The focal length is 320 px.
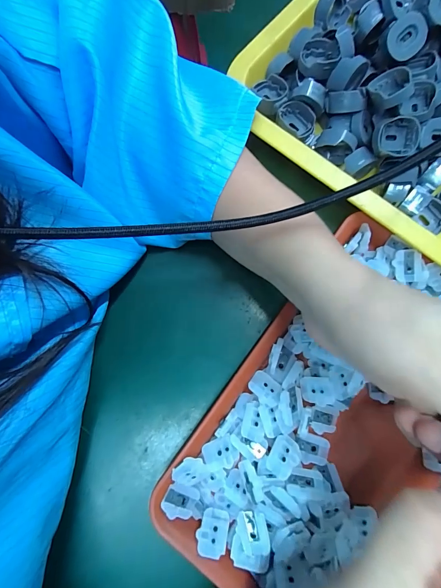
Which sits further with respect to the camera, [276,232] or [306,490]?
[306,490]

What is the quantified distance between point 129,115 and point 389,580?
25.1cm

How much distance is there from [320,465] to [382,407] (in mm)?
55

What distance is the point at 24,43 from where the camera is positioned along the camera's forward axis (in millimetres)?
150

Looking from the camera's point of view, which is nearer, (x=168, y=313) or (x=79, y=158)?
(x=79, y=158)

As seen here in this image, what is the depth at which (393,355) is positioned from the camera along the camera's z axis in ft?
0.402

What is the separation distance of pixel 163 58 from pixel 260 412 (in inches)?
8.84

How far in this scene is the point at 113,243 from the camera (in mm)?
201

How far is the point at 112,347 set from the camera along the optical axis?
0.238 metres

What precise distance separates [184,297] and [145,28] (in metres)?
0.176

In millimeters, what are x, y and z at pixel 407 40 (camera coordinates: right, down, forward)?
(129, -175, 198)

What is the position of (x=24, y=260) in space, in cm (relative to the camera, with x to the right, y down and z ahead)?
(-10.0, -1.8, 16.5)

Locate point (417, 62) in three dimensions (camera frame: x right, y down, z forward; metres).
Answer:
(0.146, -0.171, 0.214)

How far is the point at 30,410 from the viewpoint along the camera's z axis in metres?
0.163

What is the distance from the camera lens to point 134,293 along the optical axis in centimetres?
23.5

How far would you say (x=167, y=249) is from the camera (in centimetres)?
23.2

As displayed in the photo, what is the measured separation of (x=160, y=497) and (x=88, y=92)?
23.0 centimetres

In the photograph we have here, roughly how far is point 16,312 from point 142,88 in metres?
0.151

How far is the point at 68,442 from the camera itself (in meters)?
0.198

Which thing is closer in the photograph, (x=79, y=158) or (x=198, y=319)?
(x=79, y=158)

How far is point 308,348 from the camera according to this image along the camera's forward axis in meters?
0.208
